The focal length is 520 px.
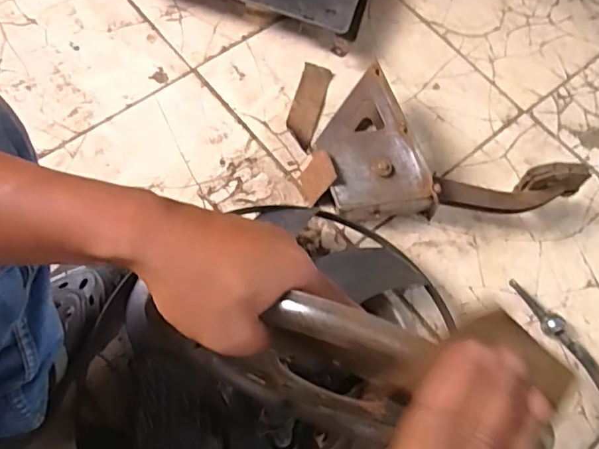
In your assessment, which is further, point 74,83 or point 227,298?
point 74,83

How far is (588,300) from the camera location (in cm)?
75.1

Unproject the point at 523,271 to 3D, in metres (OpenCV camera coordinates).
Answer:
(0.329, 0.069, 0.767)

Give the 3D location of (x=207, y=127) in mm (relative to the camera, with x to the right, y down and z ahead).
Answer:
(-145, -155, 821)

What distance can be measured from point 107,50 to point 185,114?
0.581ft

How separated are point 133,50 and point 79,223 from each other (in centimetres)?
69.5

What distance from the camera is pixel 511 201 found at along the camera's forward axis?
28.66 inches

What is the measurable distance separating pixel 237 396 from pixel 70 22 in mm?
681

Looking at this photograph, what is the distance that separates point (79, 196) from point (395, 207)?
0.55m

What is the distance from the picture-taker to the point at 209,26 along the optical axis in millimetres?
893

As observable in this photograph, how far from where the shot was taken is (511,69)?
905 mm

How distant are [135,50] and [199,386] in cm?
58.6

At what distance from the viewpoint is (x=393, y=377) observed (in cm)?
27.1

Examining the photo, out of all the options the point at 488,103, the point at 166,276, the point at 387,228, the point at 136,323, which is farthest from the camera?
the point at 488,103

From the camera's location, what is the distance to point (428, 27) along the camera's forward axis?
92.8cm

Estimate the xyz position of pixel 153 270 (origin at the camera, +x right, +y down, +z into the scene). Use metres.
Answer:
(-0.073, 0.023, 0.260)

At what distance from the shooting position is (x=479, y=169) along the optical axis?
2.718 ft

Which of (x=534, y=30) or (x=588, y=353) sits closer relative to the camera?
(x=588, y=353)

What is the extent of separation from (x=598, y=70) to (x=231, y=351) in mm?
904

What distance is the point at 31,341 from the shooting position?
0.49 metres

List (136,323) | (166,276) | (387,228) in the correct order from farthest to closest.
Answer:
(387,228), (136,323), (166,276)

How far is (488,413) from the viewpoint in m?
0.26

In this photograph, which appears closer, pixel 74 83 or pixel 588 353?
pixel 588 353
